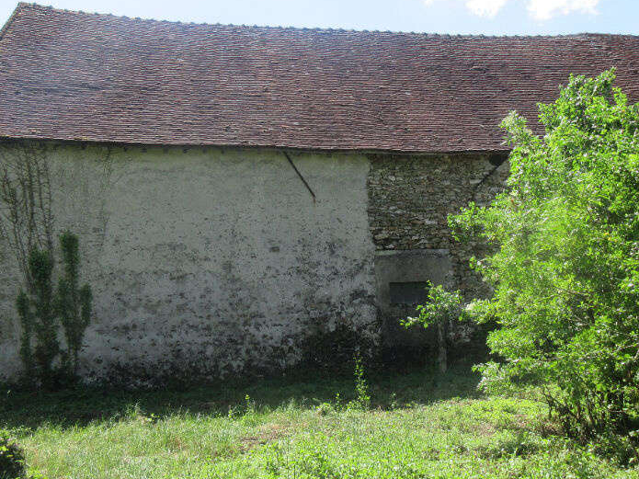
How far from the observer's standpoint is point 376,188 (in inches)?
411

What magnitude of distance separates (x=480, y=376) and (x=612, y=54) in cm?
898

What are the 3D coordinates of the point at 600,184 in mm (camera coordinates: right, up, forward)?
(2328, 457, 4594)

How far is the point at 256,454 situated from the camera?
5716 millimetres

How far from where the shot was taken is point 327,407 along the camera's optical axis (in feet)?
25.1

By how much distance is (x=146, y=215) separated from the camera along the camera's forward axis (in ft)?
32.7

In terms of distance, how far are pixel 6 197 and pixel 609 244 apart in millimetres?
9023

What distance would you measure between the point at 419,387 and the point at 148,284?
4.77 meters

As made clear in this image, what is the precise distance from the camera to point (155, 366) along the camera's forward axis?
976cm

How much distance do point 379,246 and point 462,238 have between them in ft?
4.93

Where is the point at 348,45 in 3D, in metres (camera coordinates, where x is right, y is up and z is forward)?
(0.70, 4.52, 13.29)

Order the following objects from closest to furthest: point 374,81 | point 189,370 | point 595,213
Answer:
point 595,213, point 189,370, point 374,81

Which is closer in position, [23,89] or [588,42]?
[23,89]

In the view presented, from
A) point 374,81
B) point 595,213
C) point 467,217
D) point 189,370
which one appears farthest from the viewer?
point 374,81

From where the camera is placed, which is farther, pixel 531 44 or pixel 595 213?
pixel 531 44

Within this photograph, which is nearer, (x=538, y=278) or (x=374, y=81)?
(x=538, y=278)

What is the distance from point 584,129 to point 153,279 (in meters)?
7.08

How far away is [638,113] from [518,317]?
2.19m

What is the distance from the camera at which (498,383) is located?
5571 mm

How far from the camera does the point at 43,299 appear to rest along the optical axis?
963 centimetres

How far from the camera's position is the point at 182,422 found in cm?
739

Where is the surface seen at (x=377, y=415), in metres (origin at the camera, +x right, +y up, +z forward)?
(0.74, -2.22, 7.29)

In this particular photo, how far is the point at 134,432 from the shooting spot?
700cm
